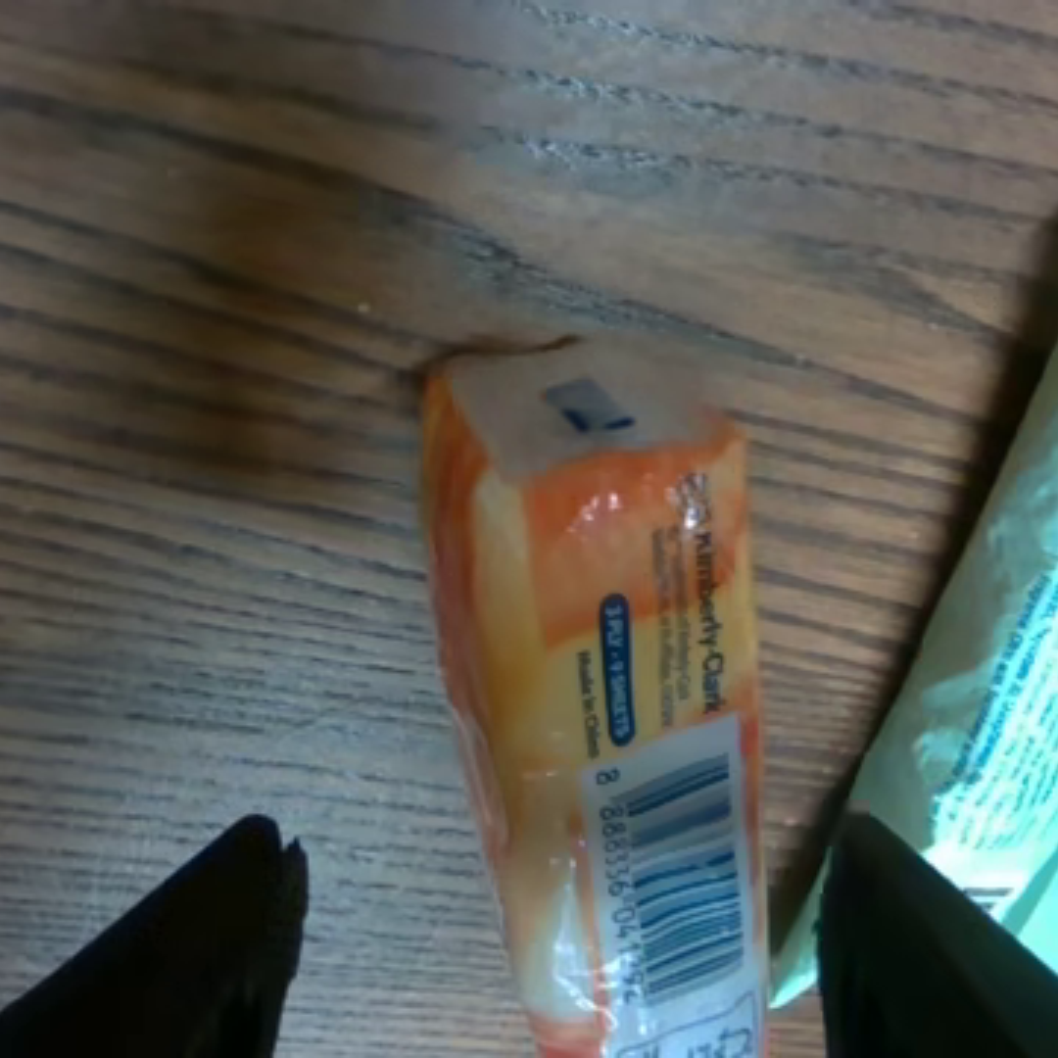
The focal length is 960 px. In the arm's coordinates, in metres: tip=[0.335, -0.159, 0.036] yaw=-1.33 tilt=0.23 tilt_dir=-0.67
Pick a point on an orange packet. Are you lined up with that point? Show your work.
Orange packet: pixel (583, 459)
Where the gripper would land: (536, 870)
Offset right in the picture: about 0.002 m
Offset up in the picture: about 0.044 m
Picture right, in the arm's axes = (cos(yaw), sin(yaw)) = (cos(-1.33), sin(-1.33)) = (0.238, -0.971)
Picture up, in the arm's axes = (-sin(yaw), cos(yaw)) = (0.971, 0.238)
Move = offset right * picture right + offset up * picture up = 0.002 * (0.238, -0.971) + 0.044 * (0.971, 0.238) = (0.043, 0.009) m
Target = tip + move = (0.335, -0.159) + (0.043, 0.009) = (0.378, -0.150) m
Distance to move = sqrt(0.043^2 + 0.009^2) = 0.044 m
Lined up (within 0.02 m)? 0.044 >= 0.02, so no
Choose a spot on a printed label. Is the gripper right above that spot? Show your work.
Printed label: pixel (662, 797)
Where the gripper would land: (536, 870)
Offset right in the picture: about 0.009 m
Offset up in the picture: about 0.013 m
Picture right, in the arm's axes = (cos(yaw), sin(yaw)) = (cos(-1.33), sin(-1.33)) = (0.238, -0.971)
Picture up, in the arm's axes = (-sin(yaw), cos(yaw)) = (0.971, 0.238)
Move = offset right * picture right + offset up * picture up = 0.009 * (0.238, -0.971) + 0.013 * (0.971, 0.238) = (0.015, -0.006) m
Target = tip + move = (0.335, -0.159) + (0.015, -0.006) = (0.350, -0.165) m
Distance to move = sqrt(0.015^2 + (-0.006)^2) = 0.016 m
Lined up (within 0.02 m)? 0.016 < 0.02, so yes
